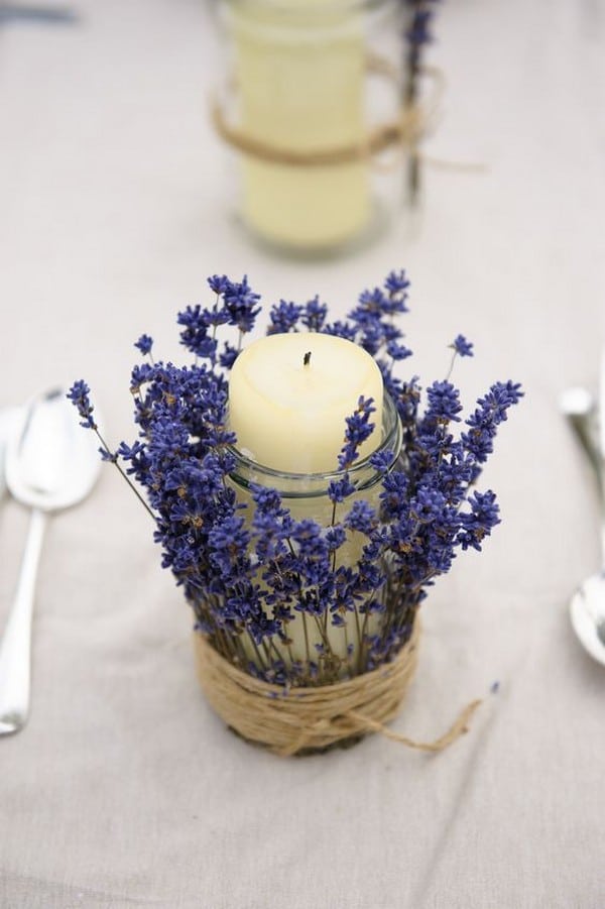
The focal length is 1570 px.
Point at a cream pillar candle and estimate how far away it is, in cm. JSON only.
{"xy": [305, 438], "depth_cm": 60.6}
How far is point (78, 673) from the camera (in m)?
0.71
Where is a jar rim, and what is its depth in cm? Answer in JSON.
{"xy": [334, 475], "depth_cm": 60.0}
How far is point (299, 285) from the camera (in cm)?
95.2
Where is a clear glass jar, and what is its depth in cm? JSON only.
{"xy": [323, 512], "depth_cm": 61.4}
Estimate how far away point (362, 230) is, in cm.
98.8
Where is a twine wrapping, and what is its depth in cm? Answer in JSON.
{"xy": [315, 705], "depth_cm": 65.2}
